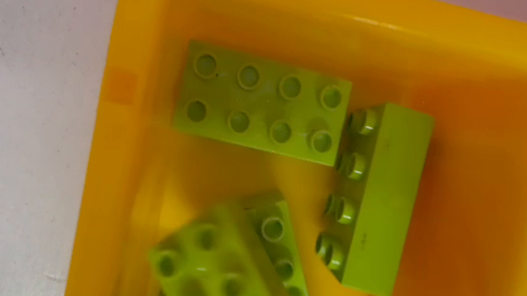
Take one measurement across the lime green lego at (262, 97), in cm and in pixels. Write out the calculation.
Actual size: about 3.1 cm
Edge pixels: (251, 147), (271, 61)
Apparent size = sqrt((271 - 251)^2 + (147 - 61)^2) = 88 px
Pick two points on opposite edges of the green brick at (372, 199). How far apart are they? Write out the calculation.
Actual size: about 6.3 cm
Edge pixels: (349, 286), (398, 105)
Apparent size = sqrt((398 - 349)^2 + (286 - 105)^2) = 188 px
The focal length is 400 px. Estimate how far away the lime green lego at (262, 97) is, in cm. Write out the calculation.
Depth = focal length * actual size / apparent size = 400 * 3.1 / 88 = 14.1 cm
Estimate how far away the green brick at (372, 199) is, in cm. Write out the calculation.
Depth = focal length * actual size / apparent size = 400 * 6.3 / 188 = 13.4 cm
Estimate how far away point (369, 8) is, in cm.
9.5
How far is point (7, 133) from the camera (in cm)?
16.3
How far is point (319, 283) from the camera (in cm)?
17.9
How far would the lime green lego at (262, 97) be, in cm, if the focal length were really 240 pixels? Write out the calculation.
Depth = focal length * actual size / apparent size = 240 * 3.1 / 88 = 8.5 cm
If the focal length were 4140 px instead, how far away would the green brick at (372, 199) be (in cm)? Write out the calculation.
Depth = focal length * actual size / apparent size = 4140 * 6.3 / 188 = 138.7 cm
